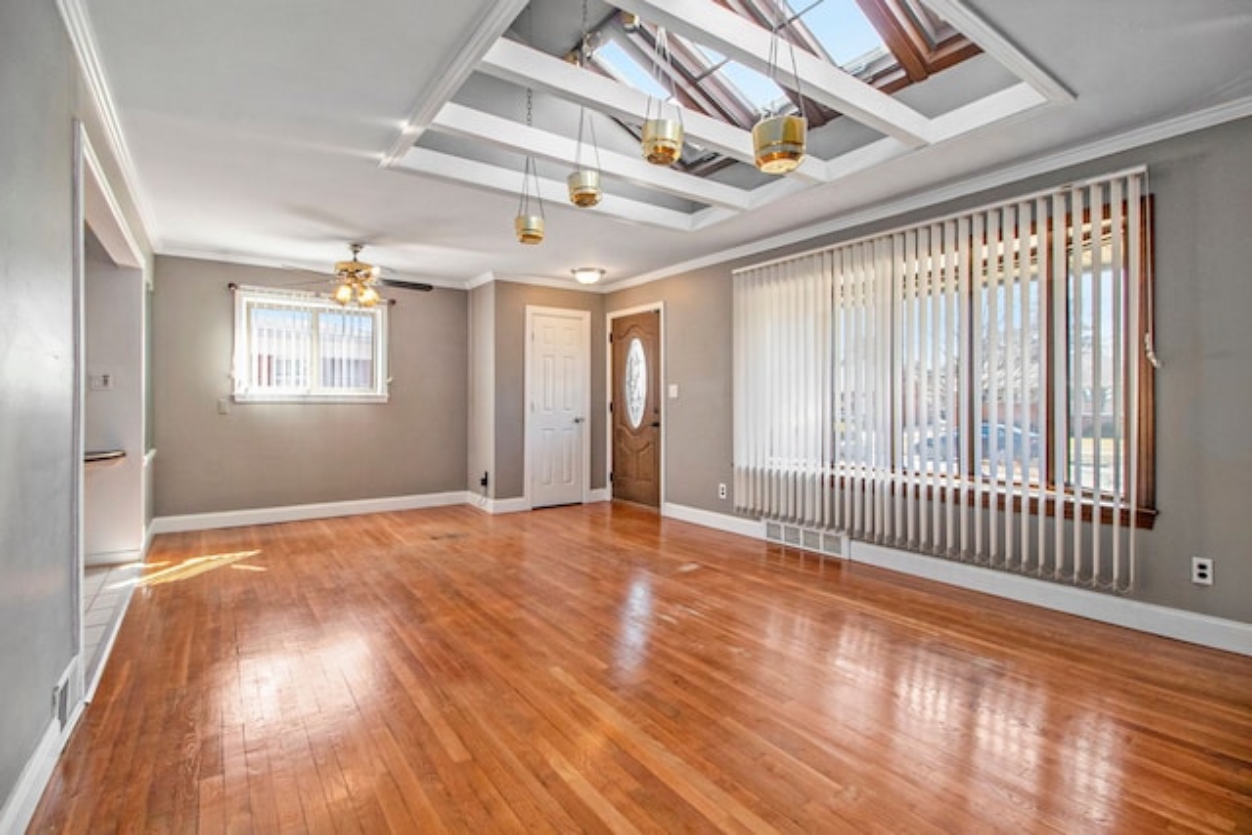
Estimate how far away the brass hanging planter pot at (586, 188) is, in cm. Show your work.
Endpoints: (584, 168), (584, 208)
Actual size ~ 21.8 cm
Apparent size = 208 - 168 = 40 px
Focal length ~ 590 px
Distance from the camera = focal length * actual size / apparent size = 590 * 21.8 / 40 = 321.6 cm
